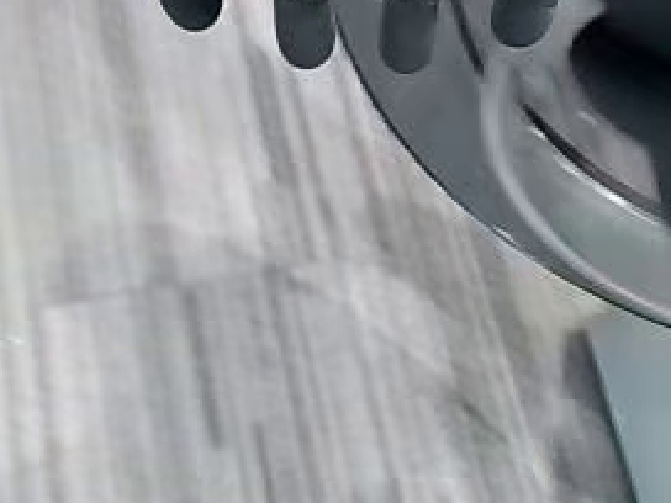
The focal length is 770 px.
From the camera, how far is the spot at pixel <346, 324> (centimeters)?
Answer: 63.3 cm
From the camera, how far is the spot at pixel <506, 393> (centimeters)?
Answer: 65.7 cm
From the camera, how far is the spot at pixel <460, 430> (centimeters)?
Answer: 63.7 cm
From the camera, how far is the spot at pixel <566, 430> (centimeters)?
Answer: 66.3 cm
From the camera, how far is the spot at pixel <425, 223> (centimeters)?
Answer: 67.8 cm
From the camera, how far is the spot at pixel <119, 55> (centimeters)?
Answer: 63.7 cm
